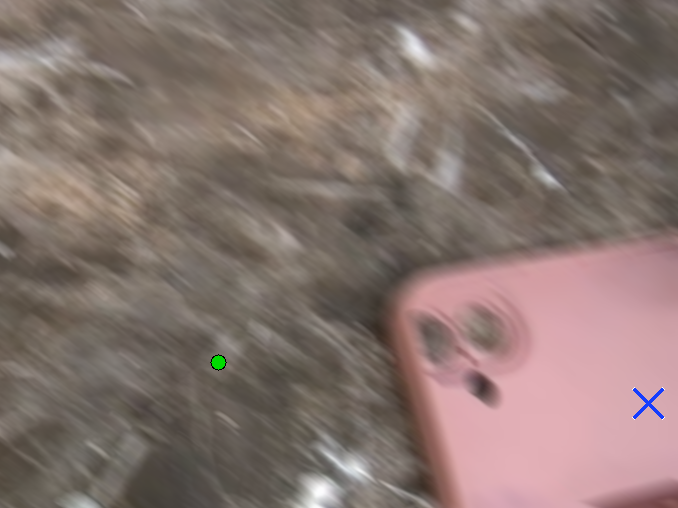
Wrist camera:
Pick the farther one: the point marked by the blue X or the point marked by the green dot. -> That's the point marked by the blue X.
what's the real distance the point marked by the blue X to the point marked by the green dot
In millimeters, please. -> 129 mm or so.
